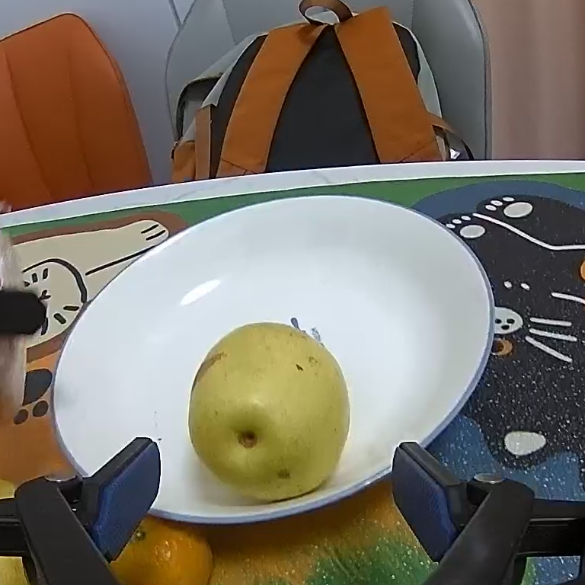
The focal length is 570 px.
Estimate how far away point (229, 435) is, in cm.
18.5
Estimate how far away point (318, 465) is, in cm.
19.2
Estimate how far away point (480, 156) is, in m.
0.646
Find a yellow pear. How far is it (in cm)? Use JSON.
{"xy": [270, 413], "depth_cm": 18.3}
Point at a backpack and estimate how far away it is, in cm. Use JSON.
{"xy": [319, 94], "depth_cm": 64.4}
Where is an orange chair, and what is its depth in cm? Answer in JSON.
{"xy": [30, 116], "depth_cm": 101.0}
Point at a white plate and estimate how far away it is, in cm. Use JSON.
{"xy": [334, 269], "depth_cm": 31.2}
